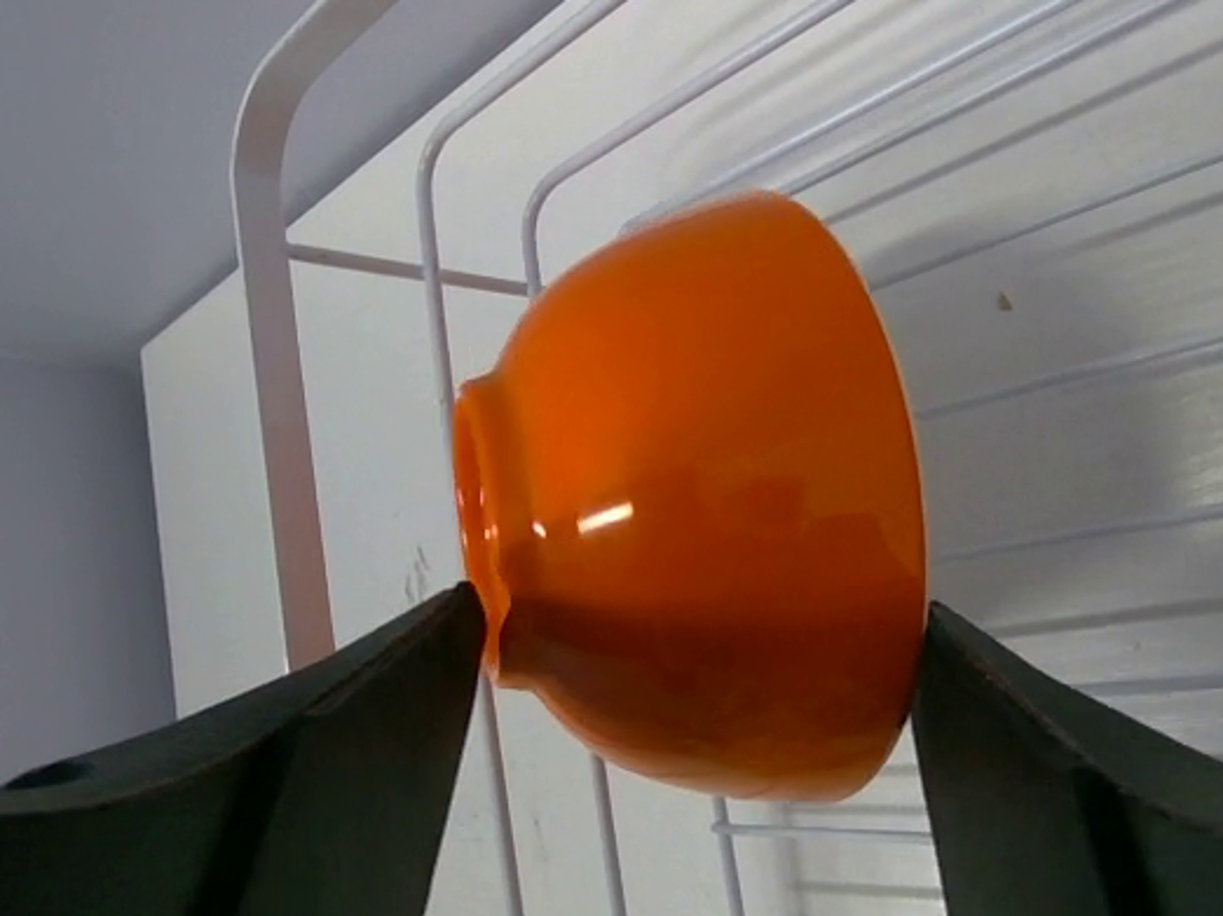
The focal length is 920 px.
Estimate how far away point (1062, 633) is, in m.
0.199
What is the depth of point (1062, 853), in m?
0.079
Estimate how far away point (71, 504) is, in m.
0.518
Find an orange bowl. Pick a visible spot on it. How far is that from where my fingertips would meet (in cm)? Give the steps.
Where the fingertips would meet: at (693, 616), depth ≈ 14.9 cm
Orange bowl: at (711, 502), depth ≈ 12.5 cm
Forward = object depth - fingertip depth = 12.5 - 14.9 = -2.4 cm
Right of the fingertips ≈ 0.3 cm
Down from the fingertips ≈ -1.8 cm
Distance = sqrt(forward^2 + right^2 + down^2) = sqrt((-2.4)^2 + 0.3^2 + (-1.8)^2) = 3.0 cm
